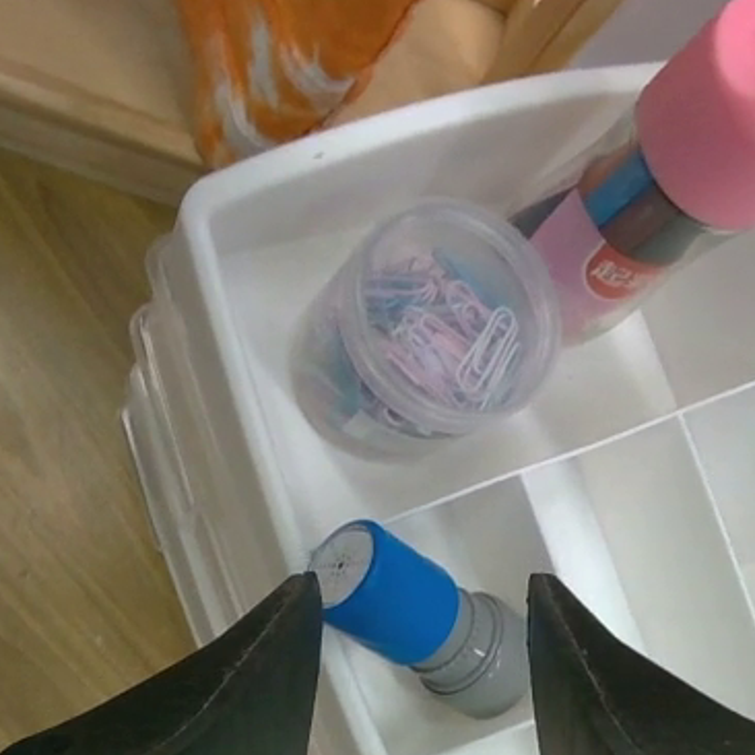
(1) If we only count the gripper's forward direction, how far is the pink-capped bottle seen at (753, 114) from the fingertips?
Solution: 7.9 centimeters in the pointing direction.
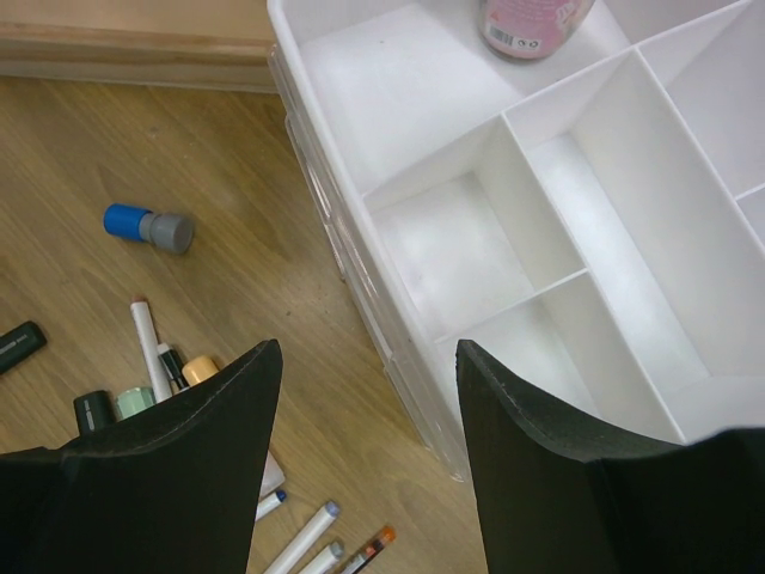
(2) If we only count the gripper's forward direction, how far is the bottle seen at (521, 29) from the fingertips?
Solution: 13.0 centimeters in the pointing direction.
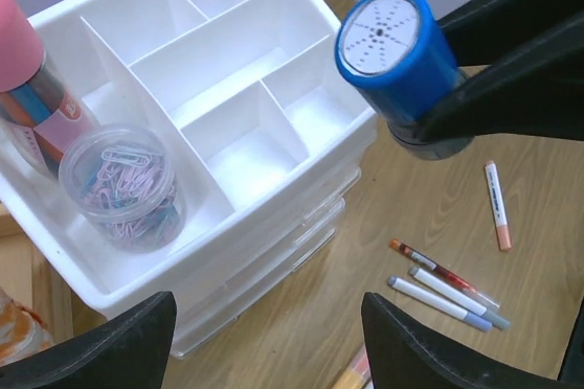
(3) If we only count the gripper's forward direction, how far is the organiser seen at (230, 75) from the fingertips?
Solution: 22.4 centimeters in the pointing direction.
